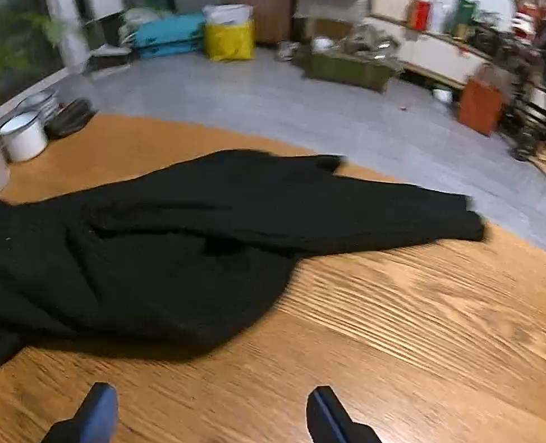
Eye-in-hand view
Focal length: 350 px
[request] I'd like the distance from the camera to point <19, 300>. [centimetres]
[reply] 20.8
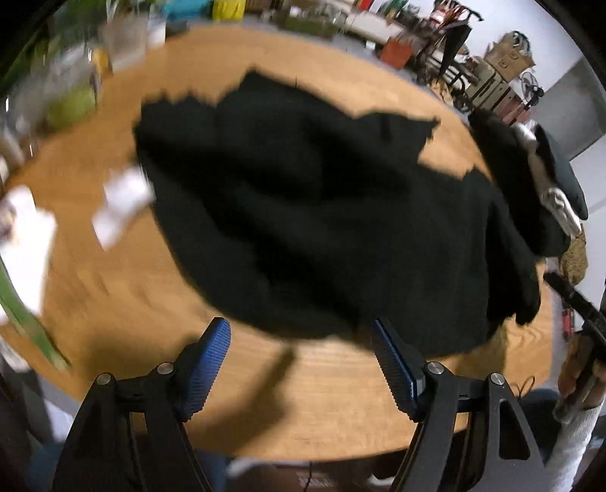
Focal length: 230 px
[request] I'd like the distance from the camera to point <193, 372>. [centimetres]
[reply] 6.9
